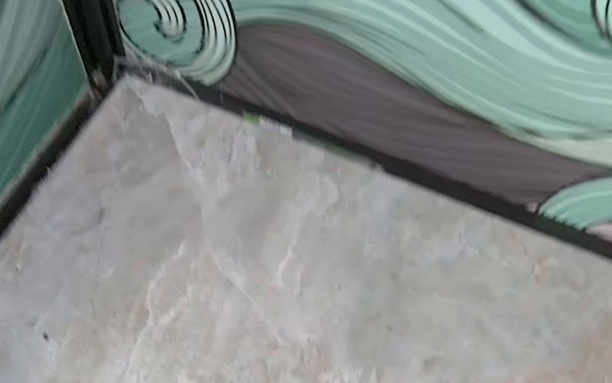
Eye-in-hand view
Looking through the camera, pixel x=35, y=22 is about 45.2 centimetres away.
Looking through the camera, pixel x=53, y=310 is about 36.2 centimetres away.
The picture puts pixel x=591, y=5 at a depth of 36.1 centimetres.
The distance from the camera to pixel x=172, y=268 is 39.0 centimetres.
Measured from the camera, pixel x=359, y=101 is 48.2 centimetres away.
